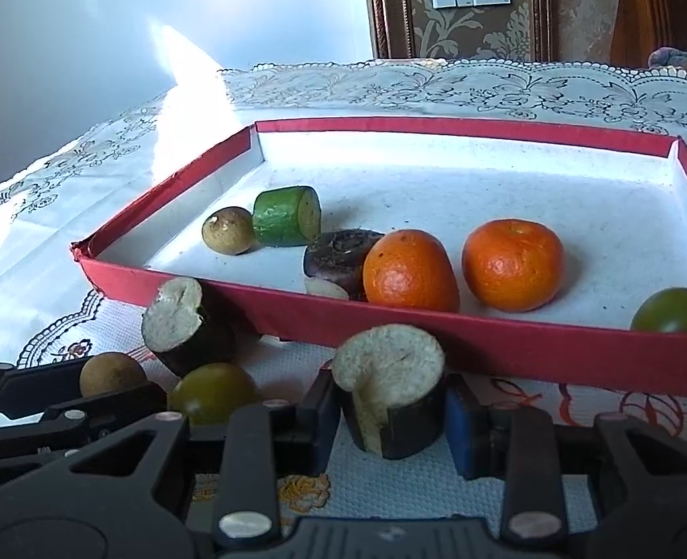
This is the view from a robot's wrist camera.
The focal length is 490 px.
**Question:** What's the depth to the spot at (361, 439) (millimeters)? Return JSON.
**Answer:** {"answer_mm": 135}

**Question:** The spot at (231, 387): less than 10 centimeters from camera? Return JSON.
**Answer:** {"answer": false}

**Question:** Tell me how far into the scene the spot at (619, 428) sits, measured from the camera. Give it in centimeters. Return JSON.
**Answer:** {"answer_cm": 7.6}

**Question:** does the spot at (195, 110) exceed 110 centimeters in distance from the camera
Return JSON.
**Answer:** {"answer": false}

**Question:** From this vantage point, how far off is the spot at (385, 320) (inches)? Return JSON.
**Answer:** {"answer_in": 6.8}

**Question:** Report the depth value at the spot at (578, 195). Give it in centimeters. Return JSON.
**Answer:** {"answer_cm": 27.0}

